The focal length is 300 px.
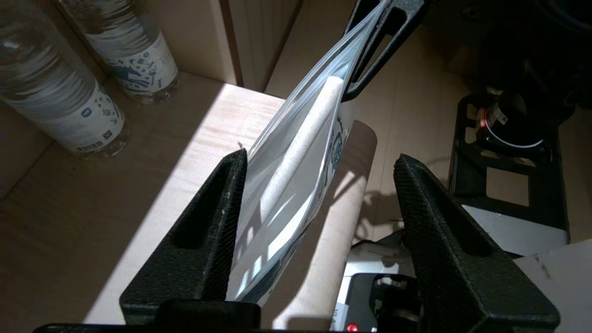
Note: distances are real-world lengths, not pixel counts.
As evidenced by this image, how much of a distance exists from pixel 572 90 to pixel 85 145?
537 millimetres

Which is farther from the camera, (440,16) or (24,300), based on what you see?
(24,300)

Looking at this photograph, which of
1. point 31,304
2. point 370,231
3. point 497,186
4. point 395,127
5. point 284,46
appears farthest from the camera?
point 284,46

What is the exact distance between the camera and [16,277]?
27.8cm

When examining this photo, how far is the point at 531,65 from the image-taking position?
37.0 cm

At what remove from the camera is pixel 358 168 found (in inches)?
13.57

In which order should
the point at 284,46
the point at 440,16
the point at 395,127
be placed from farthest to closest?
1. the point at 284,46
2. the point at 395,127
3. the point at 440,16

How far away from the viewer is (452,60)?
1.411 metres

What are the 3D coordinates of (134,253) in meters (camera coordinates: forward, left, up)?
(0.290, 0.157, -0.078)

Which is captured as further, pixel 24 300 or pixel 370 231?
pixel 370 231

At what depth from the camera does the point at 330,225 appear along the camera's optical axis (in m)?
0.310

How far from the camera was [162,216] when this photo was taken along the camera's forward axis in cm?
30.8

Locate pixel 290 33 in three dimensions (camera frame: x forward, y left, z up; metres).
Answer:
(1.600, 0.033, 0.738)

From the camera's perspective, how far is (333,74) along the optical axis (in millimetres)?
156

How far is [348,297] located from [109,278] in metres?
0.593

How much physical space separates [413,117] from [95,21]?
49.04 inches

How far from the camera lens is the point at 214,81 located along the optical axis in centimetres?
39.3

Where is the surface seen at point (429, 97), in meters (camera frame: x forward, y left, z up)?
(1.360, -0.605, 0.340)

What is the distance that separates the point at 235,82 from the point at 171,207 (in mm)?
177

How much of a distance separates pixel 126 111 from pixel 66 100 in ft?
0.368

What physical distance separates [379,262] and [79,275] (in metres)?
0.673

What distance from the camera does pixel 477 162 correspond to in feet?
1.492
